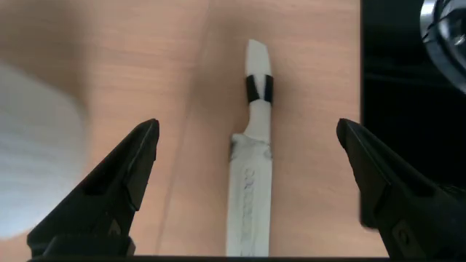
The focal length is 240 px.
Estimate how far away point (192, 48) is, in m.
0.295
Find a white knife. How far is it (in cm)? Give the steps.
Pixel: (251, 196)
Opposite edges: (231, 147), (270, 149)
Size in pixels = √((270 − 231)² + (149 − 147)²) = 39 px
True size ≈ 4.0 cm
Distance from the camera = focal length × true size ÷ size in pixels = 240 × 4.0 ÷ 39 = 24.6 cm
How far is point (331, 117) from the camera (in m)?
0.260
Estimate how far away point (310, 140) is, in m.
0.253
